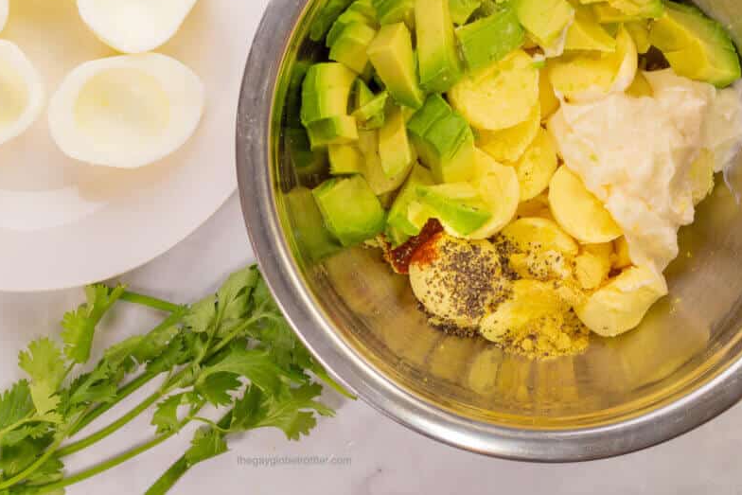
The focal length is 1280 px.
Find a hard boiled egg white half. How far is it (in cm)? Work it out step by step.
Position in the image: (126, 109)
Edge pixels: (50, 125), (203, 94)
Size in the image = √((203 − 50)² + (125 − 94)²) = 156 px
True size ≈ 5.8 cm
Depth = focal length × true size / size in the image = 1280 × 5.8 / 156 = 47.6 cm
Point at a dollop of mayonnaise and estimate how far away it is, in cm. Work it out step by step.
Position in the image: (653, 154)
Edge pixels: (602, 201), (740, 80)
Size in the image = √((740 − 602)² + (201 − 80)²) = 184 px
True size ≈ 6.0 cm
Depth = focal length × true size / size in the image = 1280 × 6.0 / 184 = 41.7 cm
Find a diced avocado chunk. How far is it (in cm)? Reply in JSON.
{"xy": [435, 44], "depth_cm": 40.8}
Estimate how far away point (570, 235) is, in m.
0.433
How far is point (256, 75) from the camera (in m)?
0.400
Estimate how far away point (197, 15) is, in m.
0.481
